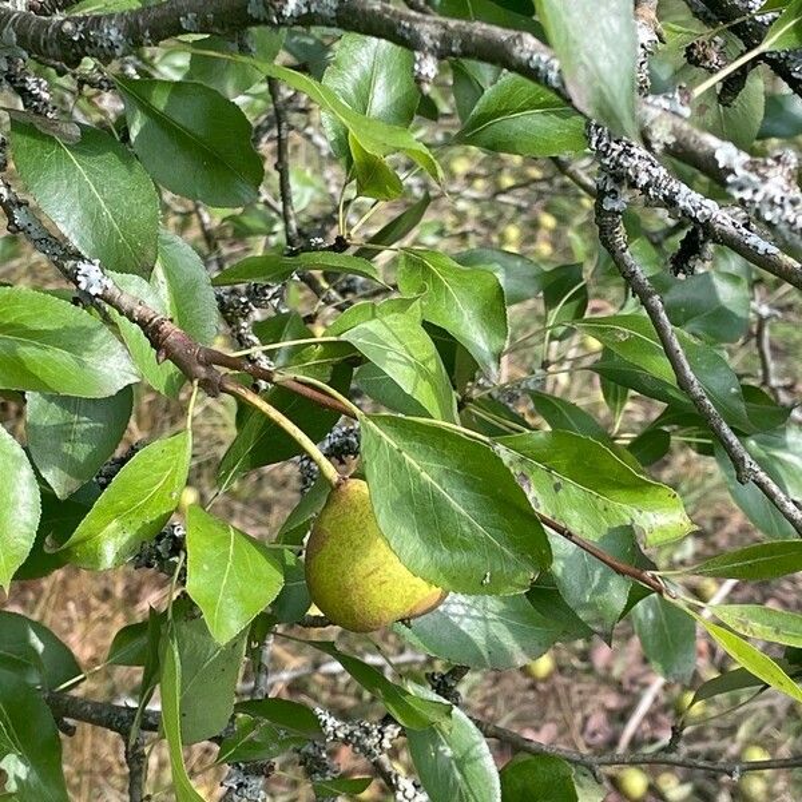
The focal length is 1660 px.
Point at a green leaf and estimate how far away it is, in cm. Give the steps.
Position in the image: (354, 120)
Opposite edges: (239, 56), (440, 174)
Apparent size = √((440 − 239)² + (174 − 56)²) = 233 px
True size ≈ 6.9 cm
Distance = focal length × true size / apparent size = 1660 × 6.9 / 233 = 49.2 cm
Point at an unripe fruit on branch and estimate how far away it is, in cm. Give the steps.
Position in the image: (360, 567)
Opposite edges: (325, 504), (392, 622)
Apparent size = √((392 − 325)² + (622 − 504)²) = 136 px
True size ≈ 4.4 cm
Distance = focal length × true size / apparent size = 1660 × 4.4 / 136 = 53.7 cm
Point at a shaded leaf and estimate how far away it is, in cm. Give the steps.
Position in the image: (451, 507)
Opposite edges: (361, 419), (528, 584)
Apparent size = √((528 − 361)² + (584 − 419)²) = 235 px
True size ≈ 7.3 cm
Distance = focal length × true size / apparent size = 1660 × 7.3 / 235 = 51.6 cm
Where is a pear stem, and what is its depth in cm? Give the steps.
Position in the image: (286, 428)
Opposite edges: (223, 377), (342, 480)
Apparent size = √((342 − 223)² + (480 − 377)²) = 157 px
True size ≈ 5.1 cm
Distance = focal length × true size / apparent size = 1660 × 5.1 / 157 = 53.9 cm
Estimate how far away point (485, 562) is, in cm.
51.6
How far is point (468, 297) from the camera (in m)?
0.628
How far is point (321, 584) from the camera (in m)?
0.545
